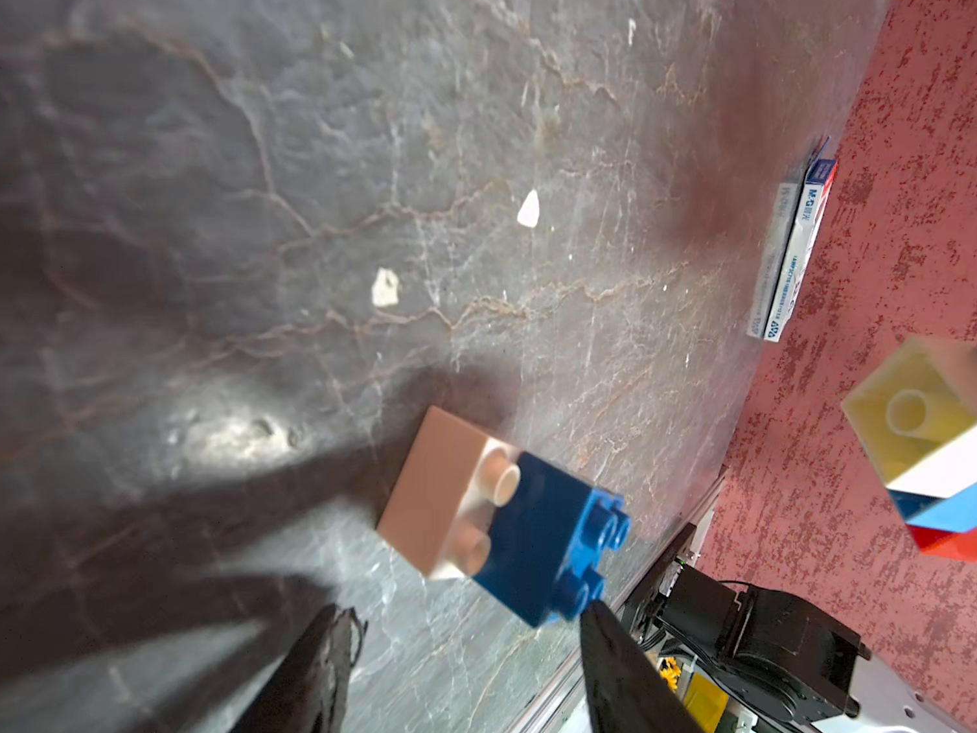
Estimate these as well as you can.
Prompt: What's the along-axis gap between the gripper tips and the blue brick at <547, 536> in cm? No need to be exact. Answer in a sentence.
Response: Looking down the gripper's axis, the fingertips are behind the blue brick at <547, 536> by 1 cm.

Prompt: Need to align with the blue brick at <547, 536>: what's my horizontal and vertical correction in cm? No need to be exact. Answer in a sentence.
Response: The in-plane displacement between the gripper axis and the blue brick at <547, 536> amounts to 2 cm right and 1 cm up.

